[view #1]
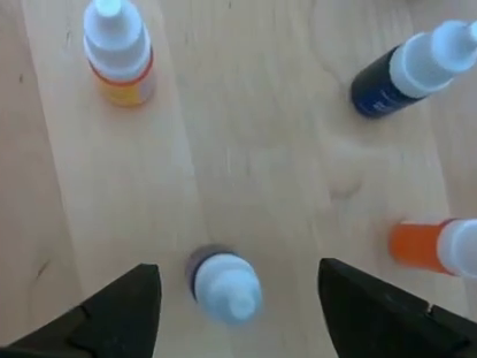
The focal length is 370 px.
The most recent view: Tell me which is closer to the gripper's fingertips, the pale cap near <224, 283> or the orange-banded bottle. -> the pale cap
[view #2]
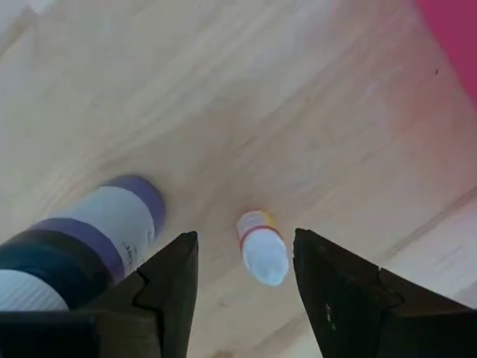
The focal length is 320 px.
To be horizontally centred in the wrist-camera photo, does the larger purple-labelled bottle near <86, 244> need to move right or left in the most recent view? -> right
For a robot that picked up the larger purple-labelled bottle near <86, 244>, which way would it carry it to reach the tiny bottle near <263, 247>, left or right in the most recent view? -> right
